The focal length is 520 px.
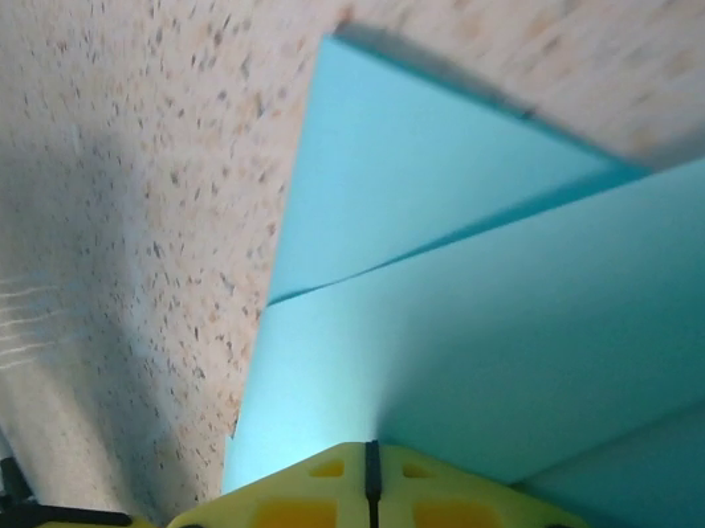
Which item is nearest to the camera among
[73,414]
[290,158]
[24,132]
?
[290,158]

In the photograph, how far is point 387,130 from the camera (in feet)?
0.27

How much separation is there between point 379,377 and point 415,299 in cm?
1.8

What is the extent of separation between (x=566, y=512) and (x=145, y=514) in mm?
196

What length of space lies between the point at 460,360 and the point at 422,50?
45 mm

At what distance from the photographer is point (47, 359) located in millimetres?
294

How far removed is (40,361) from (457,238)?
1.028 ft

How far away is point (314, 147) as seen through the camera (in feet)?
0.31

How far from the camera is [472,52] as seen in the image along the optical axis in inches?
2.69

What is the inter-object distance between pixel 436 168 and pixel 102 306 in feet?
0.56

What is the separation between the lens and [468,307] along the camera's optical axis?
7.4 cm

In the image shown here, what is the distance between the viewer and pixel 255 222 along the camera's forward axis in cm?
11.3

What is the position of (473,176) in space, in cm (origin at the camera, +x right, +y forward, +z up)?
(1.6, 7.0, 1.2)

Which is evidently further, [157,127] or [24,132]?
[24,132]

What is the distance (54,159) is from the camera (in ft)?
0.71

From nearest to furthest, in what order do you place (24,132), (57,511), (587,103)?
(587,103) < (57,511) < (24,132)

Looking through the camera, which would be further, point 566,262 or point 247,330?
point 247,330

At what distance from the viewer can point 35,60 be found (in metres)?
0.21

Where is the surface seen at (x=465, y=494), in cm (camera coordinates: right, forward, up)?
(1.5, 6.8, -3.1)

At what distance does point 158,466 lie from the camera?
187 mm

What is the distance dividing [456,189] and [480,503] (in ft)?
0.14

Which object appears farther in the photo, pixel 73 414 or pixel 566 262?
pixel 73 414

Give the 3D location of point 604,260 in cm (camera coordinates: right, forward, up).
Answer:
(3.0, 6.0, 0.0)
